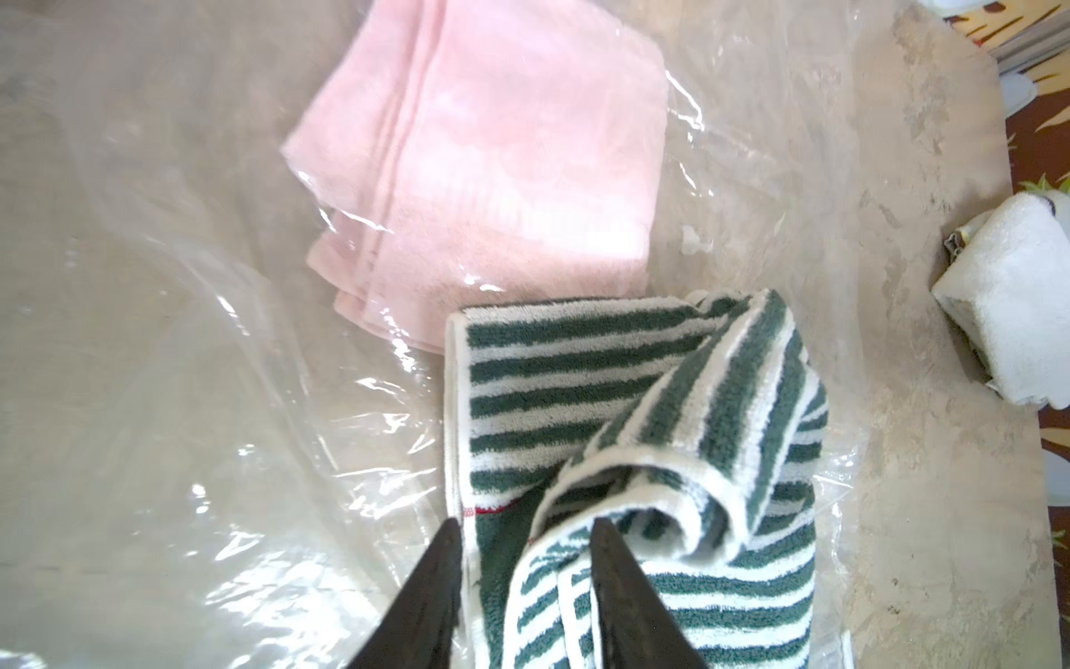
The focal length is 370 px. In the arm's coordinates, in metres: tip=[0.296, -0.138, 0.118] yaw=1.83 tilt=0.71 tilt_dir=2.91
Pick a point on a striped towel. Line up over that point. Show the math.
Striped towel: at (577, 428)
Spot straight below the gripper: (464, 472)
Offset right in the picture ≈ 0.053 m
Offset up in the picture ≈ 0.017 m
Picture right, in the arm's axes = (cos(yaw), sin(yaw)) = (cos(1.83), sin(1.83)) = (-0.256, 0.967)
Picture up, in the arm's axes = (-sin(yaw), cos(yaw)) = (-0.967, -0.256)
Move = offset right * picture right + offset up * picture up = 0.053 * (-0.256, 0.967) + 0.017 * (-0.967, -0.256) = (-0.030, 0.047) m
Goal = tip + move = (0.296, -0.138) + (-0.030, 0.047) = (0.266, -0.091) m
Distance to move = sqrt((-0.030)^2 + 0.047^2) = 0.056 m
Already lined up (within 0.02 m)? 0.056 >= 0.02, so no
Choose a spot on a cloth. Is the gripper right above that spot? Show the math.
Cloth: at (443, 151)
Spot straight below the gripper: (464, 472)
Offset right in the picture ≈ -0.014 m
Offset up in the picture ≈ 0.146 m
Picture right, in the arm's axes = (cos(yaw), sin(yaw)) = (cos(1.83), sin(1.83)) = (-0.256, 0.967)
Picture up, in the arm's axes = (-sin(yaw), cos(yaw)) = (-0.967, -0.256)
Move = offset right * picture right + offset up * picture up = -0.014 * (-0.256, 0.967) + 0.146 * (-0.967, -0.256) = (-0.138, -0.051) m
Goal = tip + move = (0.296, -0.138) + (-0.138, -0.051) = (0.158, -0.189) m
Distance to move = sqrt((-0.138)^2 + (-0.051)^2) = 0.147 m
Lined up (within 0.02 m)? 0.147 >= 0.02, so no
